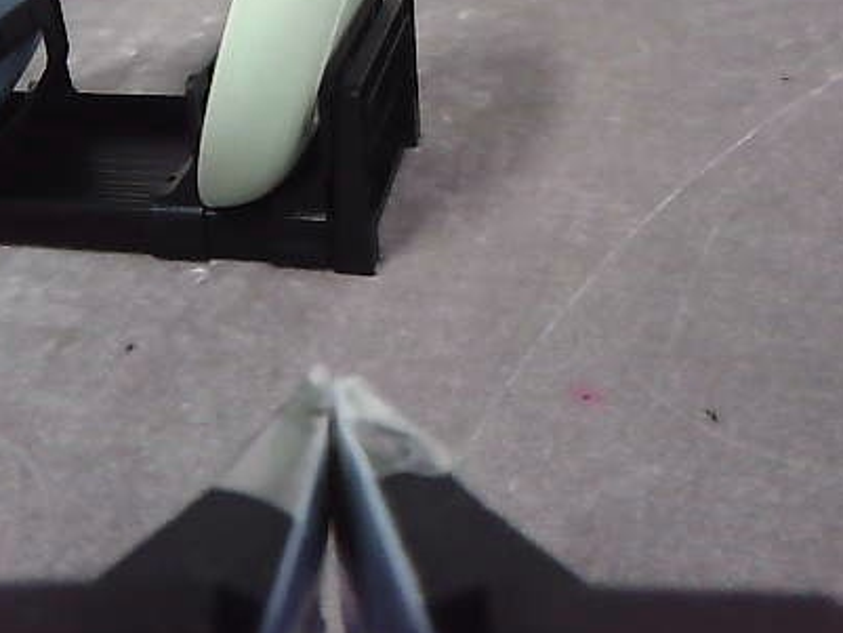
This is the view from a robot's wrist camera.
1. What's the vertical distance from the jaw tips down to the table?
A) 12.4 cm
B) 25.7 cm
A
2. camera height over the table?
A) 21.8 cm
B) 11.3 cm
A
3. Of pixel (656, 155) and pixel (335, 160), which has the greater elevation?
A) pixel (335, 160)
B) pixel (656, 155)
A
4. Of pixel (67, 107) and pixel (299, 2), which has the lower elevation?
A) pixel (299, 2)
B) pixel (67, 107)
B
